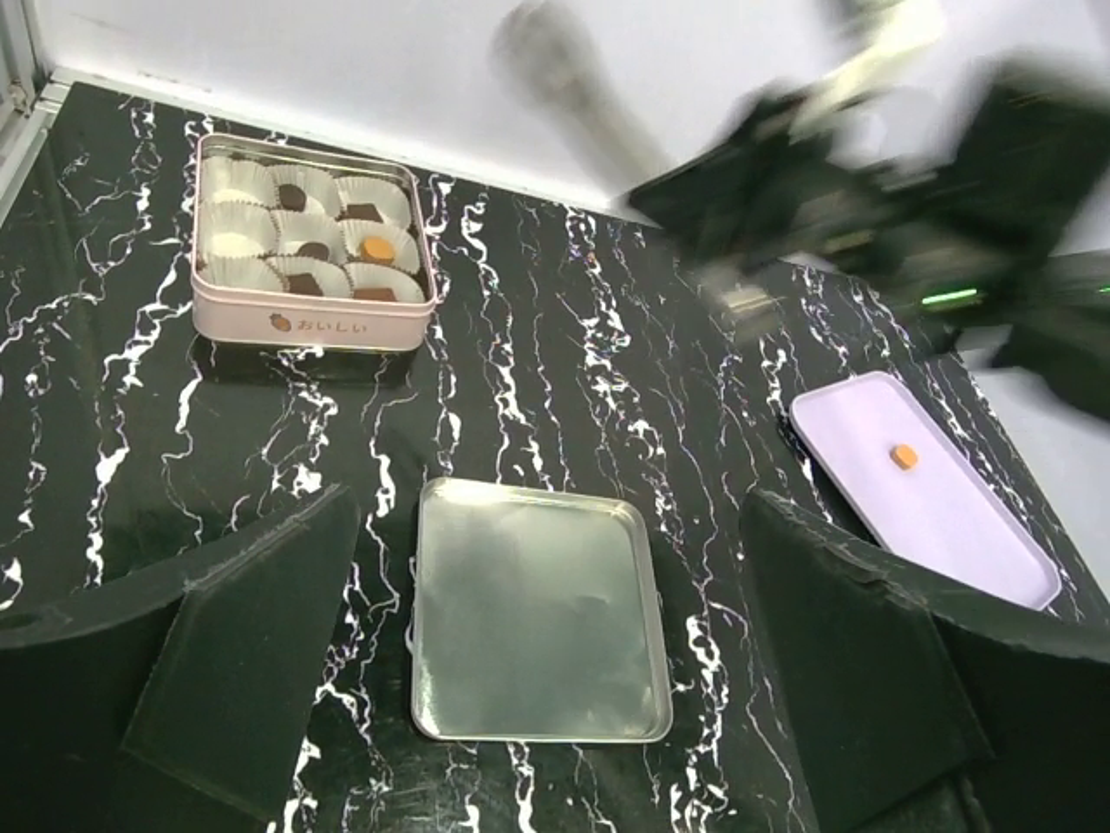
In terms of the image's left and right, which way does the lilac tray at (946, 512) go to reach the pink tin at (304, 325)?
A. left B. right
Answer: A
Is the width of the pink tin at (304, 325) small enough for fingers that open to 77 millimetres?
A. Yes B. No
Answer: B
Moving the lilac tray at (946, 512) toward the pink tin at (304, 325): up or down, as seen in the picture?
A. up B. down
Answer: A
